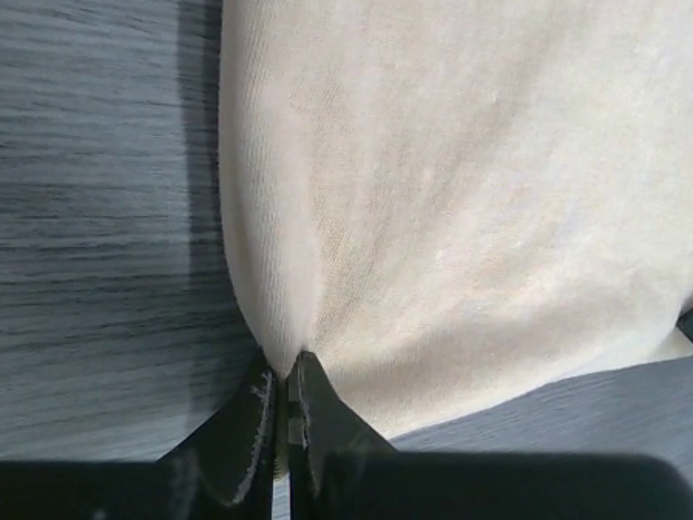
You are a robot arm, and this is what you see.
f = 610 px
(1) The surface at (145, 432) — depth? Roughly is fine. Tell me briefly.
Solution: Looks like 136 millimeters.
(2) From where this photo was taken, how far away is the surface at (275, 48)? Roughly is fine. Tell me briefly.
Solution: Maybe 115 millimeters.
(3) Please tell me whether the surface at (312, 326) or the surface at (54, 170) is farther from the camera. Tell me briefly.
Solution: The surface at (312, 326) is deeper.
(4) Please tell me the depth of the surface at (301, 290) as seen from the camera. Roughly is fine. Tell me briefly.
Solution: Approximately 134 millimeters.
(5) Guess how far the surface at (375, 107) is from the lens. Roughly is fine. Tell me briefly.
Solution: The surface at (375, 107) sits about 133 millimeters away.
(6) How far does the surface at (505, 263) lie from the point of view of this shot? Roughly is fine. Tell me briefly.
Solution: I'd estimate 174 millimeters.
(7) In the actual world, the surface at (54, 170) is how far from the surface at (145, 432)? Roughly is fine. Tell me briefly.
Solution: My estimate is 65 millimeters.
